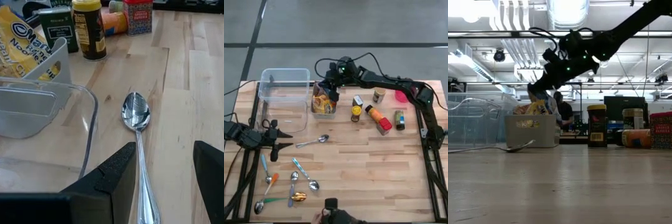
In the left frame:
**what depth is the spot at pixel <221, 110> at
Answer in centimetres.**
27.8 cm

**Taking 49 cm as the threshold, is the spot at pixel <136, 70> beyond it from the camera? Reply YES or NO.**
NO

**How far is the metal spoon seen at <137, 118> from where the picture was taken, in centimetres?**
26.5 cm

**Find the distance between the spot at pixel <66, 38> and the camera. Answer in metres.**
0.427 m

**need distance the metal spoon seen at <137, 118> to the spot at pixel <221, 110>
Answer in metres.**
0.129 m

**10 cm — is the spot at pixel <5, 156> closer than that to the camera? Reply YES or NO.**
NO

